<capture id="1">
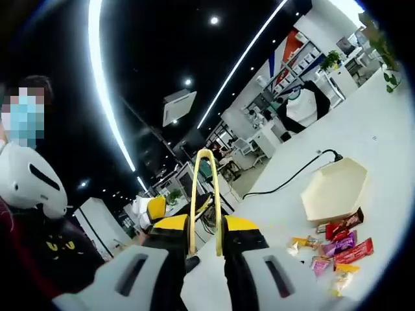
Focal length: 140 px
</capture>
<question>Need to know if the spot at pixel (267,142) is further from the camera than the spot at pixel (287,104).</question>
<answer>yes</answer>
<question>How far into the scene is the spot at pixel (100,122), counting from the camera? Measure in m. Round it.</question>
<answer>2.1</answer>
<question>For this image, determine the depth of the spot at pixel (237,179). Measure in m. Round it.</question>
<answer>4.2</answer>
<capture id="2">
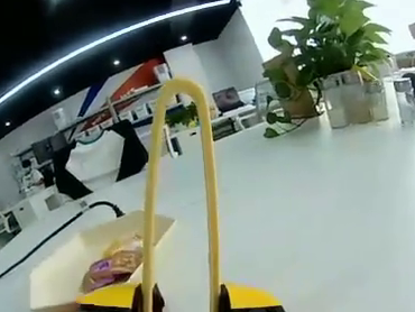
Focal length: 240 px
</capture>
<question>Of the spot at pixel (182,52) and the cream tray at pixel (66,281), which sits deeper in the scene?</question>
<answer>spot at pixel (182,52)</answer>
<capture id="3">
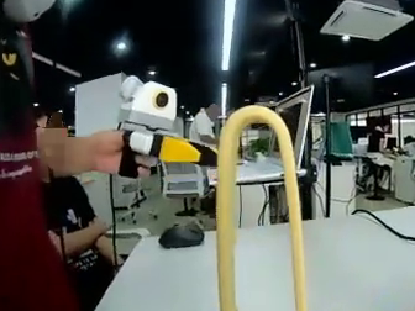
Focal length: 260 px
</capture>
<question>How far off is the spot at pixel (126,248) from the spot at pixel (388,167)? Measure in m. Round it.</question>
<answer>4.2</answer>
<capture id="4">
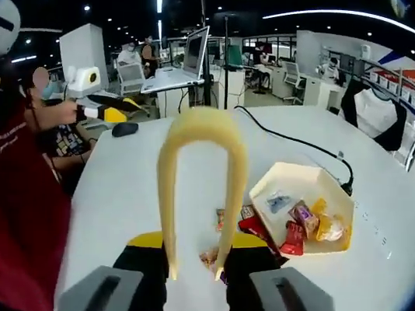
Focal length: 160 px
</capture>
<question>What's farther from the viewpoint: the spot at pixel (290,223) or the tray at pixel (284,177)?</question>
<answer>tray at pixel (284,177)</answer>
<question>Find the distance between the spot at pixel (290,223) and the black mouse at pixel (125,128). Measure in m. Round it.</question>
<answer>0.5</answer>
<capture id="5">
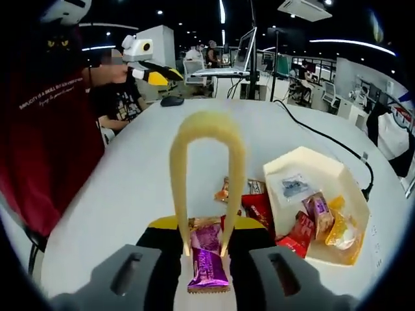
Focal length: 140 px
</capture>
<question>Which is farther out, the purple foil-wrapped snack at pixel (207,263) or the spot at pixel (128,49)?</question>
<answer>spot at pixel (128,49)</answer>
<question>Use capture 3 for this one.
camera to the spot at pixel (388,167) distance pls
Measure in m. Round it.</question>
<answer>3.5</answer>
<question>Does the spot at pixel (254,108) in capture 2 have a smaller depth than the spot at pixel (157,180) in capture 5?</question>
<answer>no</answer>
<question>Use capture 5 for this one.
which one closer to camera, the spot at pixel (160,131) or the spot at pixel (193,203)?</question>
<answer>spot at pixel (193,203)</answer>
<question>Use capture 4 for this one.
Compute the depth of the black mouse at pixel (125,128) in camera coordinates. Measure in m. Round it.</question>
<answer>0.5</answer>
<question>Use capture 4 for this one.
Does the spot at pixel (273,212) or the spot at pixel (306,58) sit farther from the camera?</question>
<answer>spot at pixel (306,58)</answer>
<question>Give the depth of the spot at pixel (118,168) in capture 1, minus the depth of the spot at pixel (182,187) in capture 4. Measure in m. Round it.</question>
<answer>3.4</answer>
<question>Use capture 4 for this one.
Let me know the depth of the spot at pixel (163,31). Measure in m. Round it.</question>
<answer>3.9</answer>
